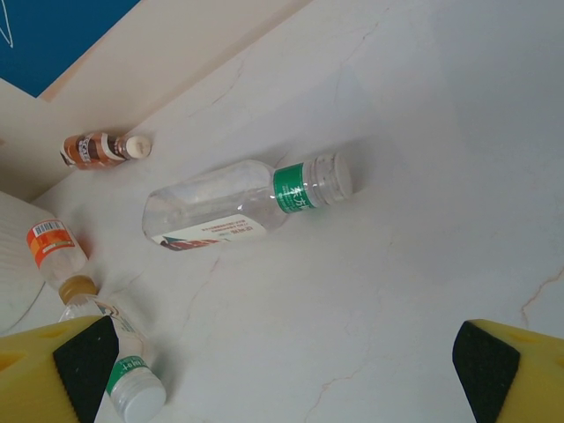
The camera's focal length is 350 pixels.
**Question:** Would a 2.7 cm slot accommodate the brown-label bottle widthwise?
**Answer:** No.

